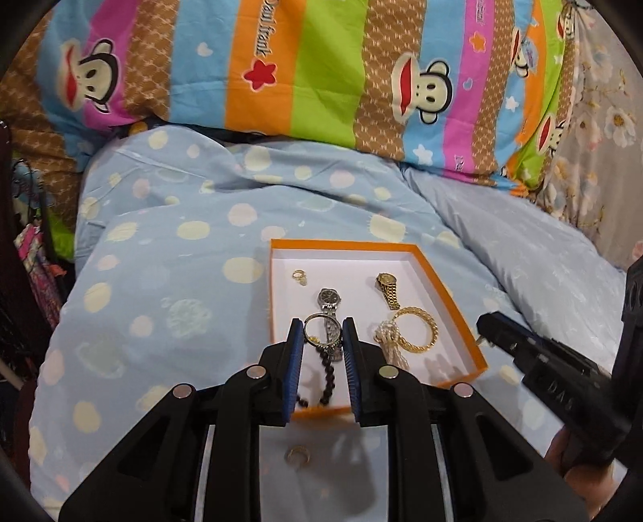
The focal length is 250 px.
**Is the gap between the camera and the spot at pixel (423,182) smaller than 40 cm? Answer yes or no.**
no

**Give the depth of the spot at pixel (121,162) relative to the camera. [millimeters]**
365 mm

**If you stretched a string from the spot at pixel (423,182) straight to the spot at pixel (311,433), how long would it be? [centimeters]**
58.0 cm

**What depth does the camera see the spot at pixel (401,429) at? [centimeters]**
4.9 cm

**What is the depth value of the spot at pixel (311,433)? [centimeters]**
16.3 cm

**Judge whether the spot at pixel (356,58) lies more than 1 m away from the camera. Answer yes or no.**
no

